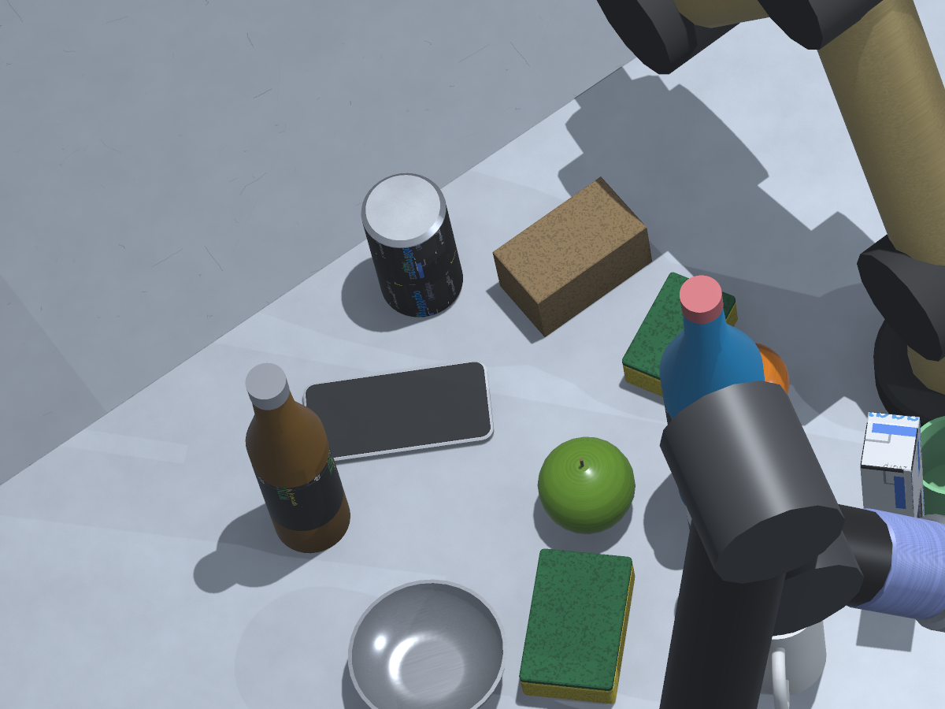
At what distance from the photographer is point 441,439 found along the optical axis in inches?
131.76

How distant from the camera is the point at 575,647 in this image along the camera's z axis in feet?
10.585

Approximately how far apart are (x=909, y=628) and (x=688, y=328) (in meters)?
0.328

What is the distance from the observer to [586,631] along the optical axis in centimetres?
323.2

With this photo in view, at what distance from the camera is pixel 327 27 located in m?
4.538

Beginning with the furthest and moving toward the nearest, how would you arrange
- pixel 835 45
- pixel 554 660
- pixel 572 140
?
pixel 572 140, pixel 554 660, pixel 835 45

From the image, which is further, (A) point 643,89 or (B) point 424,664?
(A) point 643,89

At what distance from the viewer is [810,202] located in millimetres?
3417

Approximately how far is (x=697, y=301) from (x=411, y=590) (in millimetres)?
370

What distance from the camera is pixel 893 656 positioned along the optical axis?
3228mm

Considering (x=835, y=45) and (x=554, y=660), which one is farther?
(x=554, y=660)

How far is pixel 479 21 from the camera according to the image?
14.828ft

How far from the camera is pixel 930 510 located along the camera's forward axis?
3236 millimetres

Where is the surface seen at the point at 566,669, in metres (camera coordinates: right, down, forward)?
(0.070, 0.235, 3.219)

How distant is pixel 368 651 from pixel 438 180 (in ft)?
4.079

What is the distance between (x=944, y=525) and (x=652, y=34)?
22.24 inches

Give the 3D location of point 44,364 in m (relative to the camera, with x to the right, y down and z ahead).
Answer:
(-0.436, 0.010, 4.387)
